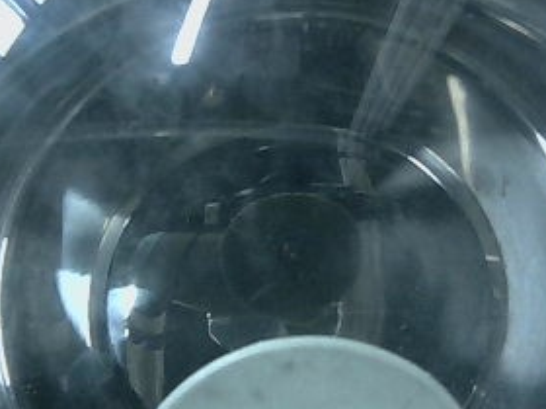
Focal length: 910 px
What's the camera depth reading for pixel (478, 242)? 294 millimetres.
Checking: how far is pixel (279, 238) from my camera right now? 302 millimetres.
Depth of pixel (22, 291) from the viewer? 282 millimetres.
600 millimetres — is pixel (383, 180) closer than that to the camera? Yes.
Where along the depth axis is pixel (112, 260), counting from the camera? 298 millimetres.
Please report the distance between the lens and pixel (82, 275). 294 millimetres.
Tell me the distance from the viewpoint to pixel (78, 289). 294 millimetres.
